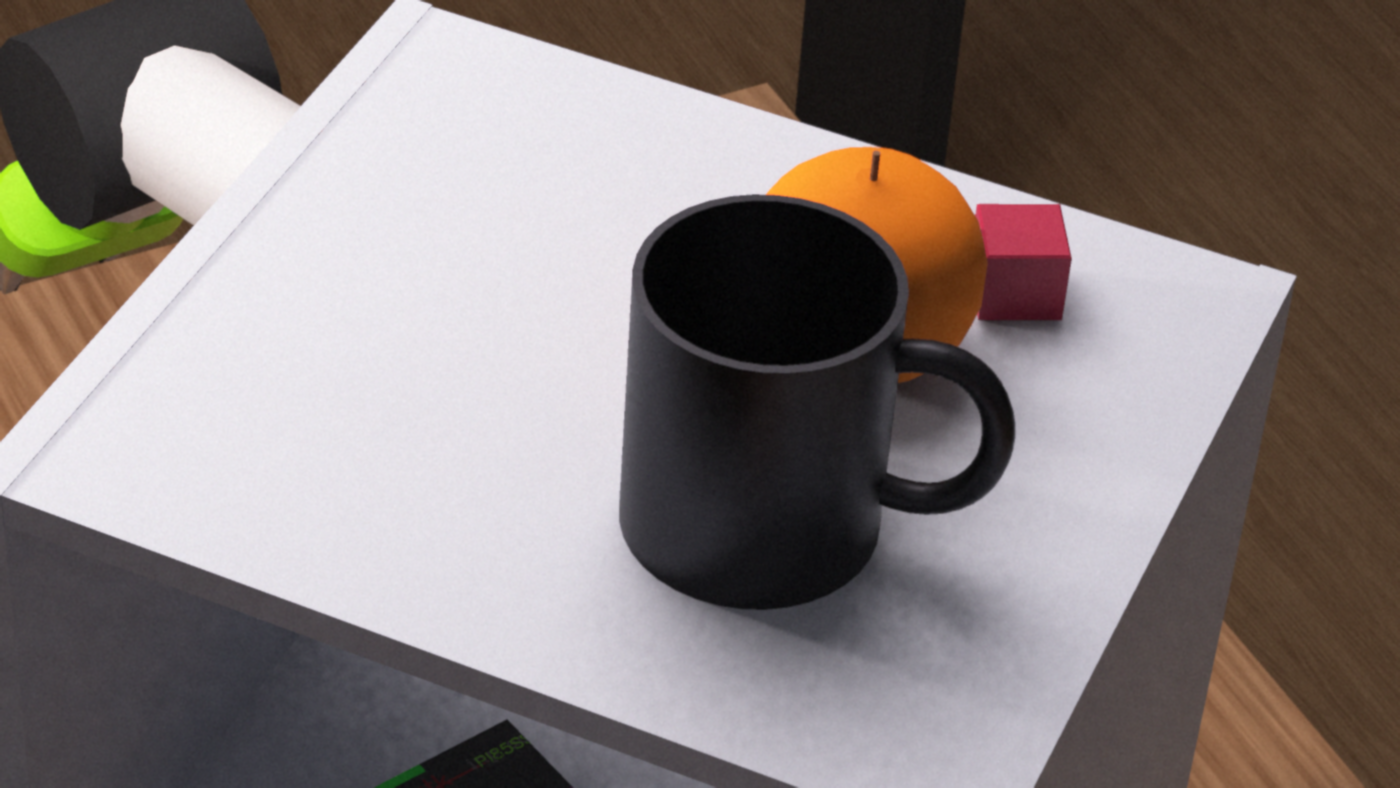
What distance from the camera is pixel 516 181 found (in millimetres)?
1242

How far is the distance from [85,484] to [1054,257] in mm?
316

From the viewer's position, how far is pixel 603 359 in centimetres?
117.7

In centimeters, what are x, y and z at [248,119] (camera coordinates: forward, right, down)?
(164.4, -20.2, -12.3)

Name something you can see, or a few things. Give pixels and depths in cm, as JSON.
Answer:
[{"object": "mug", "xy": [769, 439], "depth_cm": 105.0}]

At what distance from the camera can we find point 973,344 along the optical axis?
119.2cm

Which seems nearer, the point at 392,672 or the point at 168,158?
the point at 392,672

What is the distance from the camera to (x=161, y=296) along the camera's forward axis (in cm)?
118.7

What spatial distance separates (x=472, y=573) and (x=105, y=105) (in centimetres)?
65.0

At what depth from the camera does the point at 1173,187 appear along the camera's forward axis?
374.2 cm

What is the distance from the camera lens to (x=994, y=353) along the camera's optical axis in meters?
1.19

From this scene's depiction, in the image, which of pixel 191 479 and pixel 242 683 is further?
pixel 242 683

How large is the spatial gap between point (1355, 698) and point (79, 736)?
2.14 metres

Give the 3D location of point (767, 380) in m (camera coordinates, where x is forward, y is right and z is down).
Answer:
(1.035, 0.019, -0.004)

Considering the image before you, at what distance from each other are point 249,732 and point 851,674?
34.6 centimetres

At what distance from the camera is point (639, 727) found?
105.8 centimetres

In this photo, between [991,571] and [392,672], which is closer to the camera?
[991,571]

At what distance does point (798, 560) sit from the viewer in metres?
1.08
